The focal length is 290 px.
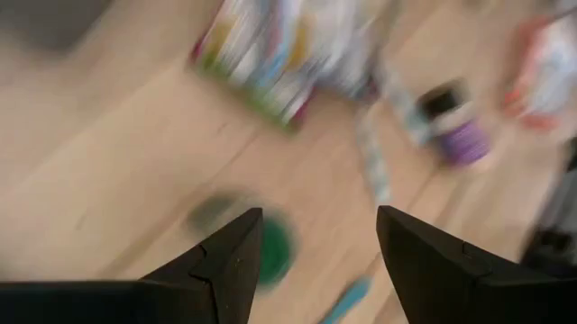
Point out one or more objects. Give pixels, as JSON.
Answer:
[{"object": "green-lidded jar", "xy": [270, 252]}]

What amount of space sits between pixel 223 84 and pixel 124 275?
169mm

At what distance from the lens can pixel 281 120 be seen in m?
0.25

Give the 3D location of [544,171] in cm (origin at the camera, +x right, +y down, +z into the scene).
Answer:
(42.5, 1.1, 48.4)

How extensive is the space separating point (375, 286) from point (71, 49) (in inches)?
13.80

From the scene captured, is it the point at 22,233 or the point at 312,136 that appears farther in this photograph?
the point at 312,136

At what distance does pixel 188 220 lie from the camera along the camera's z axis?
9.31 inches

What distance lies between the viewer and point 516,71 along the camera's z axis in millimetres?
433

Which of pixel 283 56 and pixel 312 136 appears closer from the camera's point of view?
pixel 283 56

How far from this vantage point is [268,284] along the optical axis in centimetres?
26.5

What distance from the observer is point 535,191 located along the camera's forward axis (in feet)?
1.54

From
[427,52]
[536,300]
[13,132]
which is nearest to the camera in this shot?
[536,300]

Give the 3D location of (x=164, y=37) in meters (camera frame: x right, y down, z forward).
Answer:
(-0.100, -0.102, 0.230)

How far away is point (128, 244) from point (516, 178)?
0.53 m

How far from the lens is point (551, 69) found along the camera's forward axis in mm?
429

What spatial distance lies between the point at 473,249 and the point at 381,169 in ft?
0.87

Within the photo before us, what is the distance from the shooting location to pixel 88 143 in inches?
8.16

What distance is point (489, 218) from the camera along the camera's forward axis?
417mm
